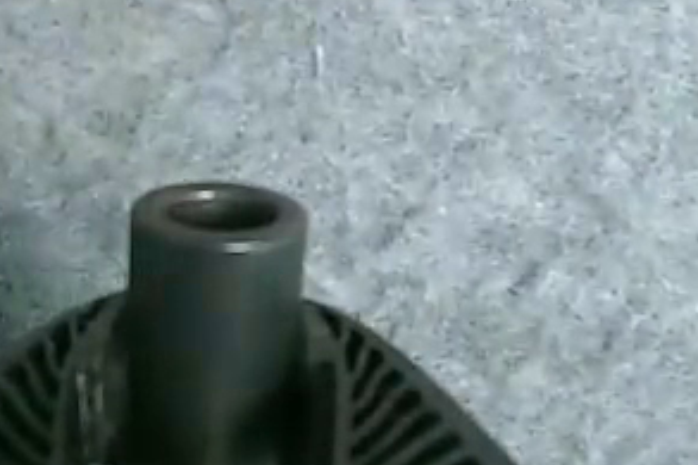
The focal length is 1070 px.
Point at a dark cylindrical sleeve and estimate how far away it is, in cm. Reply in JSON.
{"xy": [215, 346], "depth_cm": 11.4}
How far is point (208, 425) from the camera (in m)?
0.12
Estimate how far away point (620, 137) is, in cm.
23.9
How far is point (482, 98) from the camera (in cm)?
23.7
